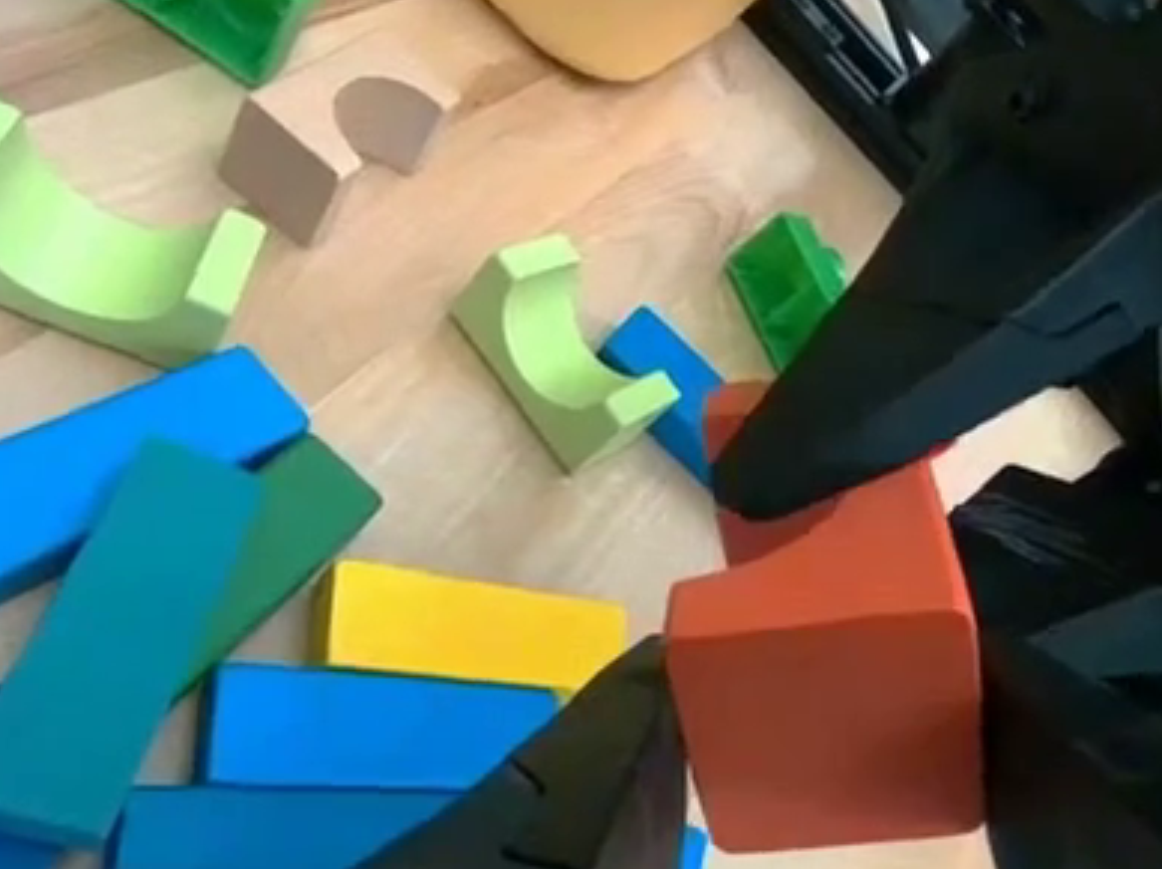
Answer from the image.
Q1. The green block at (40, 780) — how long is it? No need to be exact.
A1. ~73 mm

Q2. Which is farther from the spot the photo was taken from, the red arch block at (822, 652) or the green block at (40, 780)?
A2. The green block

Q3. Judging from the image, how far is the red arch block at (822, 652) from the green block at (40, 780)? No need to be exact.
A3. ~134 mm

